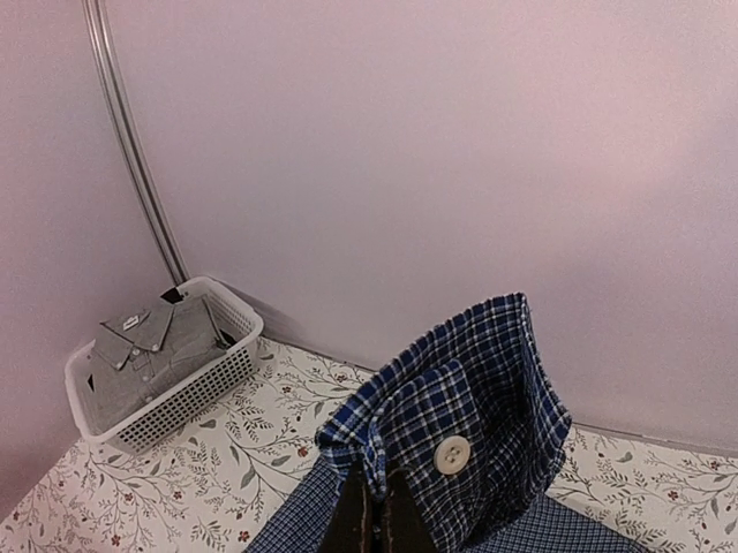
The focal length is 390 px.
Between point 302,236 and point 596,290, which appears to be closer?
point 596,290

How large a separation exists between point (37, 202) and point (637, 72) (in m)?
0.821

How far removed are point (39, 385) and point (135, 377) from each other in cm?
23.6

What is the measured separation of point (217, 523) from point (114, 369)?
0.305m

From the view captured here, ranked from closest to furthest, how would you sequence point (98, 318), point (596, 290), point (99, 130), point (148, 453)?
point (596, 290), point (148, 453), point (99, 130), point (98, 318)

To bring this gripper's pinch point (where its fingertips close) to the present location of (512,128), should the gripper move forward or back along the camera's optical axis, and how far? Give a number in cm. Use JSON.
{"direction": "forward", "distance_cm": 24.6}

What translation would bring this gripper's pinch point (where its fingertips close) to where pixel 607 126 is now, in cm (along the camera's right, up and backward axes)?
(21.0, 18.6, -19.8)

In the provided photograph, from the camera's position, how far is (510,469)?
11.3 centimetres

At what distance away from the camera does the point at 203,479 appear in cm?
48.3

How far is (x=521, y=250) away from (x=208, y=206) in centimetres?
50.0

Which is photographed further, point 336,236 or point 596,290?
point 336,236

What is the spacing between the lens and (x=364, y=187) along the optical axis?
1.502ft

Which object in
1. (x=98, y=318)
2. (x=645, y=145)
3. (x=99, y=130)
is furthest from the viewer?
(x=98, y=318)

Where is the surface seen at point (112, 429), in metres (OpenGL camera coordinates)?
(-0.362, -0.216, -0.439)

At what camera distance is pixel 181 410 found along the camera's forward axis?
541mm

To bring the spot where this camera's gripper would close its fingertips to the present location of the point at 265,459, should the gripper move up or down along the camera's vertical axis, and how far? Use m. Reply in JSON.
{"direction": "down", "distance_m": 0.213}

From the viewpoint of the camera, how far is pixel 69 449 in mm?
520

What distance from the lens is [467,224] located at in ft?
1.381

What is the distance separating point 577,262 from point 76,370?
31.53 inches

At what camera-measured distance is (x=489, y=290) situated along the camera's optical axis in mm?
454

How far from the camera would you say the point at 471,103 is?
0.344 metres

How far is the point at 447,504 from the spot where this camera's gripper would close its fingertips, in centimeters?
2.5

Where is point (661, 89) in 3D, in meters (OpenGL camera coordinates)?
(0.249, 0.159, -0.247)

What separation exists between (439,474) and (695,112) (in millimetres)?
358

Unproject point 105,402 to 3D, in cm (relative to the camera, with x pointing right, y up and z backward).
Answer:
(-41.3, -19.9, -49.4)

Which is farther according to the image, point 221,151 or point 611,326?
point 221,151

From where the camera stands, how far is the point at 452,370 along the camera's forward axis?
107 millimetres
